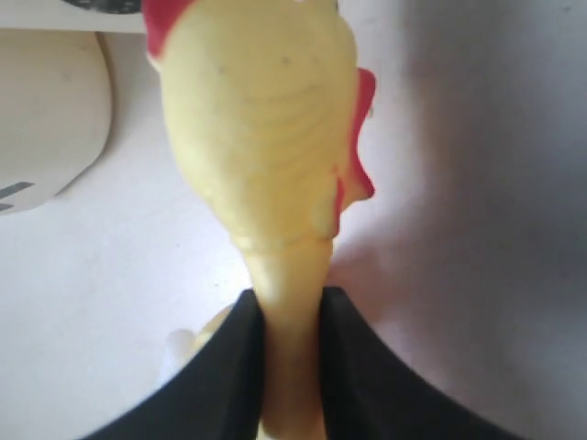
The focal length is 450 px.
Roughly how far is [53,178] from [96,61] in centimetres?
6.8

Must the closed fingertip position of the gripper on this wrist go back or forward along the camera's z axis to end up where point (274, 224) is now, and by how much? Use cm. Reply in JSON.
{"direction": "back", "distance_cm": 2.4}

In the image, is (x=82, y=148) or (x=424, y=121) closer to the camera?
(x=424, y=121)

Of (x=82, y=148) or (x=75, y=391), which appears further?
(x=75, y=391)

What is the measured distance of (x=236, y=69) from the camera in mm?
88

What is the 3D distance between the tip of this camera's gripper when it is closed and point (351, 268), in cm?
4.1

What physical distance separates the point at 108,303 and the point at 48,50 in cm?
14.9

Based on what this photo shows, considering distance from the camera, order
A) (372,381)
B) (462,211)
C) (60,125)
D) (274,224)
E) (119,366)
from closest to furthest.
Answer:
1. (372,381)
2. (274,224)
3. (462,211)
4. (60,125)
5. (119,366)

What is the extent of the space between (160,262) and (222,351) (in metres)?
0.155

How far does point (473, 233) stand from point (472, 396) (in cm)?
5.1

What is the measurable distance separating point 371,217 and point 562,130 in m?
0.058

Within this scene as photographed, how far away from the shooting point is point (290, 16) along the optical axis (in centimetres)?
9.1

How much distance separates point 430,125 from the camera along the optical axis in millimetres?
127

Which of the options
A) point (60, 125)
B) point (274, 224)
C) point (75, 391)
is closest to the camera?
point (274, 224)

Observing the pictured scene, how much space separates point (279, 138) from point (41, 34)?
156 mm

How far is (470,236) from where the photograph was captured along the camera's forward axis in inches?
4.98

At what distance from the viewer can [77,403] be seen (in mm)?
340

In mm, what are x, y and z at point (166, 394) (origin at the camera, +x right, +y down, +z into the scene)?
(-20, 30, 72)

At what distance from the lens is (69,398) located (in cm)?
34.8

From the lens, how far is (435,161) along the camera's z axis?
0.420 ft

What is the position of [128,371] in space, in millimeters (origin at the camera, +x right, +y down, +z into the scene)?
(-99, 103, 276)

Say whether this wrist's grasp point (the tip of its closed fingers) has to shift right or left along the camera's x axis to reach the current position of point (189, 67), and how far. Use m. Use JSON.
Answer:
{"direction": "left", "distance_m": 0.020}

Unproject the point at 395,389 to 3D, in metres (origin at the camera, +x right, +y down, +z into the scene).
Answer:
(0.016, 0.030, 0.071)

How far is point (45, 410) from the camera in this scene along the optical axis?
391mm

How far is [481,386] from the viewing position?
0.134 meters

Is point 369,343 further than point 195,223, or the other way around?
point 195,223

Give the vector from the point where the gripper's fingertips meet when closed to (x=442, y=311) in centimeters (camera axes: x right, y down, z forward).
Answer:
(4.6, 0.1, 1.6)
